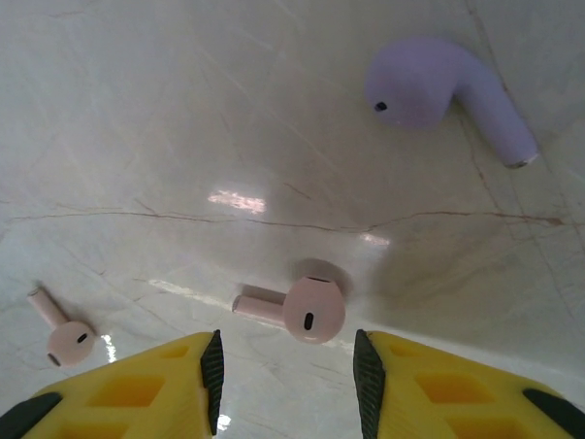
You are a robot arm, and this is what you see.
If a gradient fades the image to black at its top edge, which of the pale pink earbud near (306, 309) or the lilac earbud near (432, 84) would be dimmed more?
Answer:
the lilac earbud
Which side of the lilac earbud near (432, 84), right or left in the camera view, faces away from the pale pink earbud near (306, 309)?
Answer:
right
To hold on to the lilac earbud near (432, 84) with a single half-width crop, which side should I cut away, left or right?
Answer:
left
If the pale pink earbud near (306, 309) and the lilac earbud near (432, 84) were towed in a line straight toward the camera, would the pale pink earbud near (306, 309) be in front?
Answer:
no
